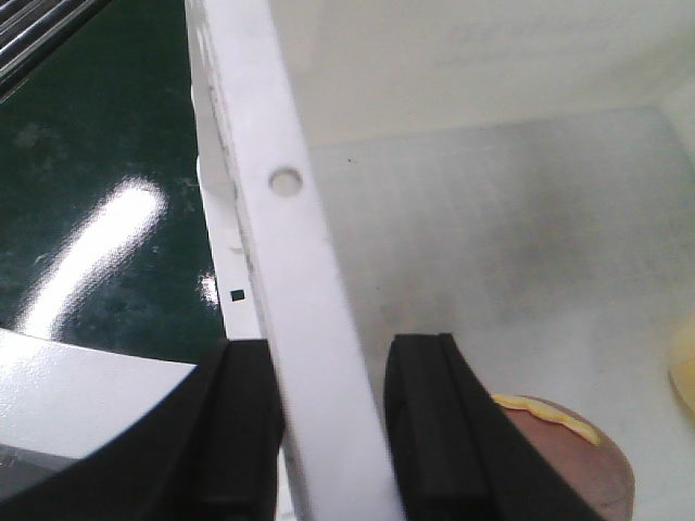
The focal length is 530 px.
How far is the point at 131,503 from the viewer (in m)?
0.06

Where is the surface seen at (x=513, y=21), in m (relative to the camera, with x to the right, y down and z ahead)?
(0.093, -0.112, 0.280)

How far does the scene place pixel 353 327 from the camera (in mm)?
103

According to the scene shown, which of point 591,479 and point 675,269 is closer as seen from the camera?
point 591,479

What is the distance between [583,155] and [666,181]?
0.228ft

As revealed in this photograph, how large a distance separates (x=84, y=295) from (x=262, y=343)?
31.5 cm

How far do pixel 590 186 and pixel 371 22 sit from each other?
0.23 metres

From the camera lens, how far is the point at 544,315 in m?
0.36

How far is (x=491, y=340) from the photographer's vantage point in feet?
1.14

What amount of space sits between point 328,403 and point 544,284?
0.31 metres

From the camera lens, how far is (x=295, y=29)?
0.25 m

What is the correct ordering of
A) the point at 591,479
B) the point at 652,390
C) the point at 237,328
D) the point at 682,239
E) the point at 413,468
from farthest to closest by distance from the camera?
the point at 682,239
the point at 652,390
the point at 237,328
the point at 591,479
the point at 413,468

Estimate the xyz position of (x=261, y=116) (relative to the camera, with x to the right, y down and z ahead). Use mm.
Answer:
(-16, -26, 115)

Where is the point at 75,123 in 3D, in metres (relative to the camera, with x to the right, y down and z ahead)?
(-0.212, -0.093, 0.443)

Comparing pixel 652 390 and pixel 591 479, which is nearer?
pixel 591 479

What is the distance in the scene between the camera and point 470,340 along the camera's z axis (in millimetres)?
344

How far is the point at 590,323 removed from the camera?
0.36 metres

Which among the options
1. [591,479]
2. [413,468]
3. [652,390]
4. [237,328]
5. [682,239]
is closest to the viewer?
[413,468]

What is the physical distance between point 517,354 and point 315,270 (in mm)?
278

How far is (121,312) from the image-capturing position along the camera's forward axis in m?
0.37

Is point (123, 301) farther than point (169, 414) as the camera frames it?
Yes

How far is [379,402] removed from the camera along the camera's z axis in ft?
0.96

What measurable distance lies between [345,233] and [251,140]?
240mm
